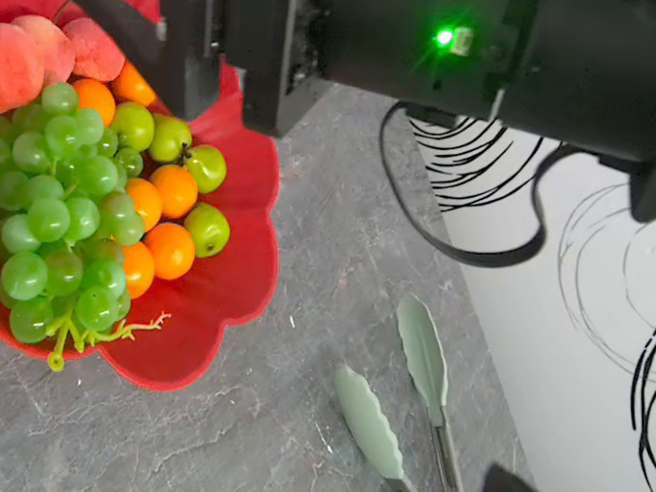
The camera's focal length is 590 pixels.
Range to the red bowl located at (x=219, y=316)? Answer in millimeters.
347 millimeters.
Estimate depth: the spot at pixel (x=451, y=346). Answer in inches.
27 inches.
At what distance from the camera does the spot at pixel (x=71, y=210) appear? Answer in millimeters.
250 millimeters.
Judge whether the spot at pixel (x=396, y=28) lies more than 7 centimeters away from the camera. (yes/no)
Yes.
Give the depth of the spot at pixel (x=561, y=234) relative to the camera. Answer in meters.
0.76 meters.
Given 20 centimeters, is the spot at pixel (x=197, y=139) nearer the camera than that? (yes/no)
No.
